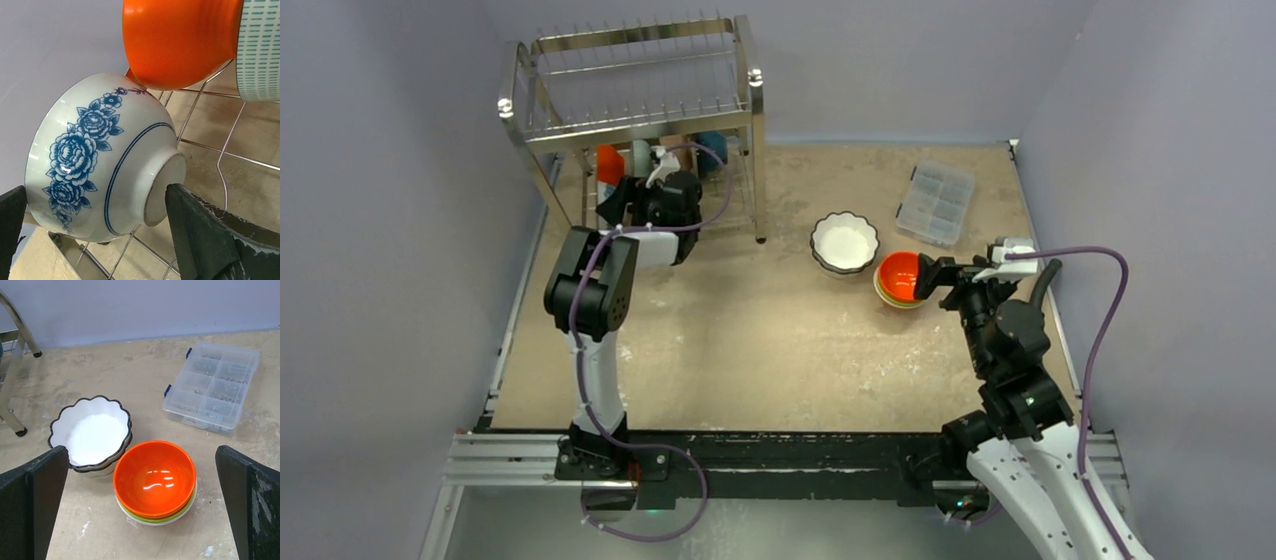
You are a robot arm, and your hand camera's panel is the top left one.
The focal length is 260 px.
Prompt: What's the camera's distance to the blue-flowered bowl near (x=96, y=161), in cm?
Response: Approximately 12.6 cm.

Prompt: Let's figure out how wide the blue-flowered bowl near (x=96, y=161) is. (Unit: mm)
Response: Approximately 78 mm.

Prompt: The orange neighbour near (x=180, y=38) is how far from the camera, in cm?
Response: Approximately 15.4 cm.

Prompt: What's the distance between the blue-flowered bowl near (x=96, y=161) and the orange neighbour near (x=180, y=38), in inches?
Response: Approximately 3.6 in.

